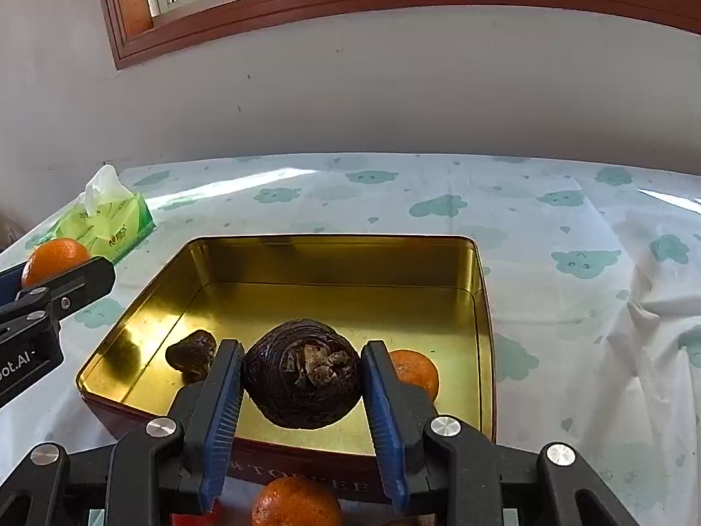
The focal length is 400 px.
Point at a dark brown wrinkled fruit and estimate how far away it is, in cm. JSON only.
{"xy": [301, 373], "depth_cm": 10.5}
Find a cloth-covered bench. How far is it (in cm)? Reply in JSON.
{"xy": [627, 328], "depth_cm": 19.8}
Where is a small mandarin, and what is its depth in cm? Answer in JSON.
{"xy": [412, 371], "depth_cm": 20.2}
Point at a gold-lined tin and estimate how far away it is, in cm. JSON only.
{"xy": [459, 263], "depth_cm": 27.7}
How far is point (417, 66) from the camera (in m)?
0.58
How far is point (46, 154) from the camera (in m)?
1.15
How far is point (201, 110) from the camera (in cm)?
80.1
